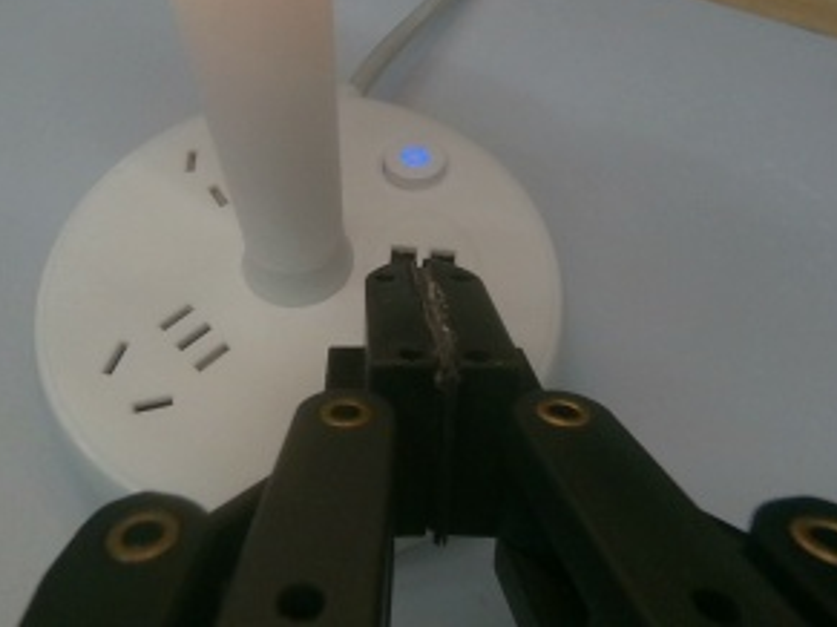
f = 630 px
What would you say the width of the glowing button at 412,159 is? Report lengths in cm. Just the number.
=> 1.5
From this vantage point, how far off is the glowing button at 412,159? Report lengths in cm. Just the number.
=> 15.4
